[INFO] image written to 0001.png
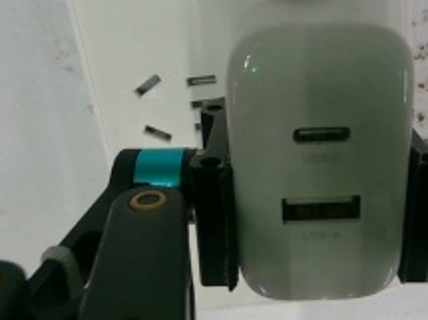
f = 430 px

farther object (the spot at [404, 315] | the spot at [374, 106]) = The spot at [404, 315]
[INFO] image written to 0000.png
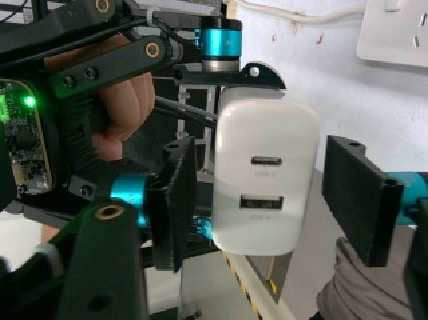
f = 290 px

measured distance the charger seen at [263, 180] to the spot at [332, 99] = 0.266 m
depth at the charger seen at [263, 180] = 0.086 m
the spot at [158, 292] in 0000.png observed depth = 3.207 m
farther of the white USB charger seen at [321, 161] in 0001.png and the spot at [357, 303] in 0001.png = The spot at [357, 303] in 0001.png
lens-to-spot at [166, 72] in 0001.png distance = 0.114 m
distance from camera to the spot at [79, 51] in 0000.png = 0.102 m
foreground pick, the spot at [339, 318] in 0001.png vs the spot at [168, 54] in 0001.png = The spot at [168, 54] in 0001.png
